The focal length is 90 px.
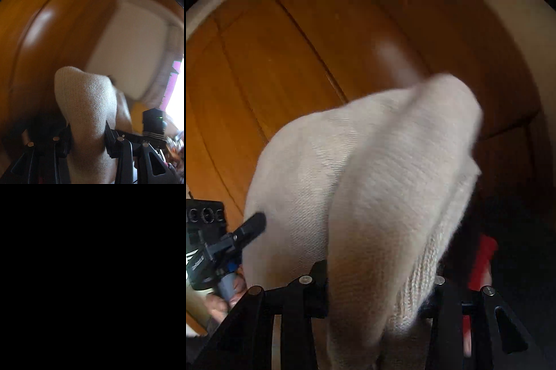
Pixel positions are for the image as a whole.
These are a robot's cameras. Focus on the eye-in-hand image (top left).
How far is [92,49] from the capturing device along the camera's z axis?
1.140m

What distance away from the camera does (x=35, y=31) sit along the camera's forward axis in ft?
1.142

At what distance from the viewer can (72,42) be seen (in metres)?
0.721

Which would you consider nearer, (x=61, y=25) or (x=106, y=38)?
(x=61, y=25)

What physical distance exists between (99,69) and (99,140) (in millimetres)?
1334

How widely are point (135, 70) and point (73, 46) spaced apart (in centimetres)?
94.8

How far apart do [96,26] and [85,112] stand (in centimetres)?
116.4

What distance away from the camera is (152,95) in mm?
1138

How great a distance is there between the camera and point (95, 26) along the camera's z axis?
869 mm

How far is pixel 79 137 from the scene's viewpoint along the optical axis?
0.275ft

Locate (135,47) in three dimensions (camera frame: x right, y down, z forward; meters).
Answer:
(0.687, -0.711, 1.108)

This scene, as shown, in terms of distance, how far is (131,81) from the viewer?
1239 millimetres

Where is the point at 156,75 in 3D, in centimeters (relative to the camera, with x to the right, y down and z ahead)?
(101.4, -27.9, 108.0)

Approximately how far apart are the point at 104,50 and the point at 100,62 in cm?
20.4

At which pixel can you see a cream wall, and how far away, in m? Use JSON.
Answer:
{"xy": [129, 46], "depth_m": 1.143}

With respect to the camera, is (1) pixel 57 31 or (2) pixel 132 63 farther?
(2) pixel 132 63

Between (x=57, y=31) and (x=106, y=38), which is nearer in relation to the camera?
(x=57, y=31)

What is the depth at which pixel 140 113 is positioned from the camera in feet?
3.507
